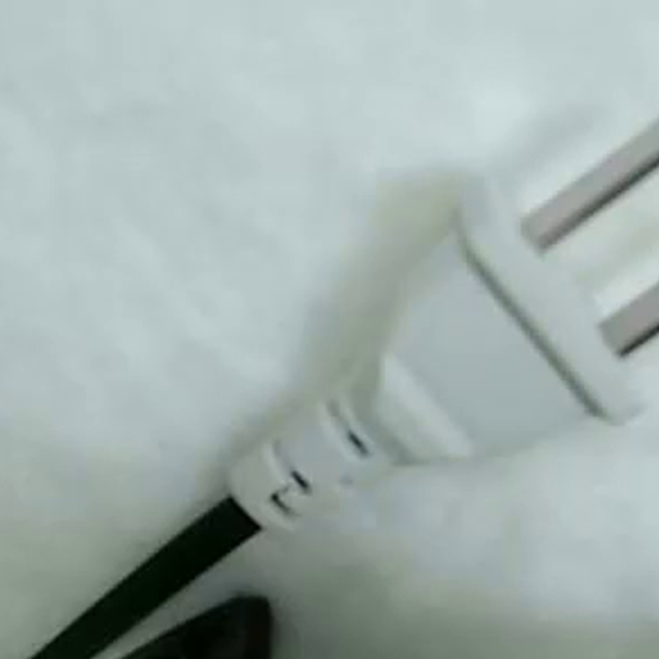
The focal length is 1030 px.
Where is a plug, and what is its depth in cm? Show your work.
Pixel: (501, 352)
Edges: (417, 267), (586, 415)
Size in pixels = sqrt((586 - 417)**2 + (415 - 267)**2) = 225 px
True size ~ 2.0 cm
Distance = focal length * true size / size in pixels = 1030 * 2.0 / 225 = 9.2 cm
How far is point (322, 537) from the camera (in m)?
0.112
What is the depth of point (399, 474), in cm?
10.8
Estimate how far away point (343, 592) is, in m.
0.115
